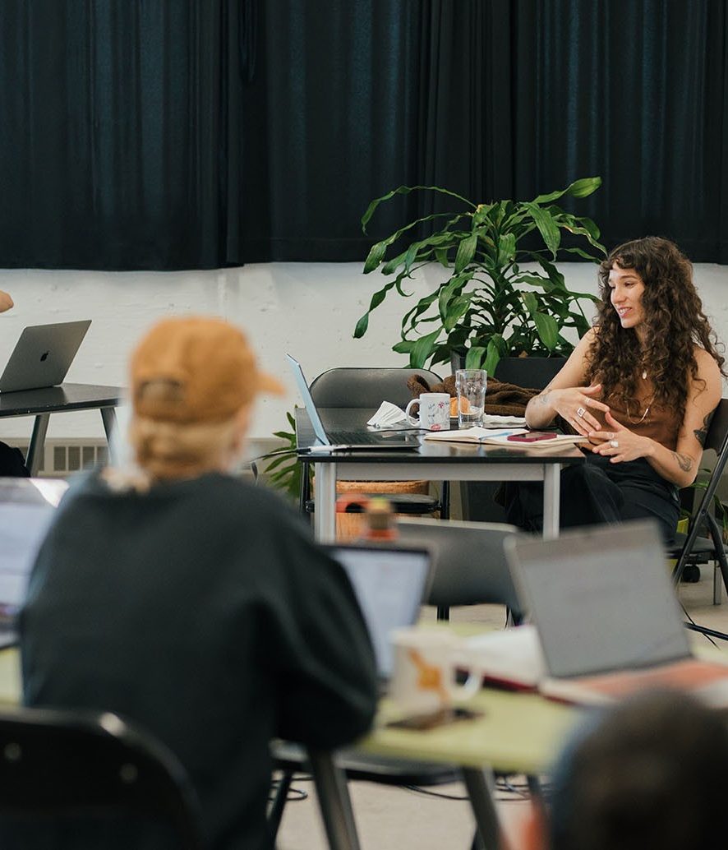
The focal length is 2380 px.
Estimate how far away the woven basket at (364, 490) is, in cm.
881.9
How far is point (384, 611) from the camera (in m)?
3.25
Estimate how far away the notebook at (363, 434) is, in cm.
649.9
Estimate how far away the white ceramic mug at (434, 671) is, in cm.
301.6
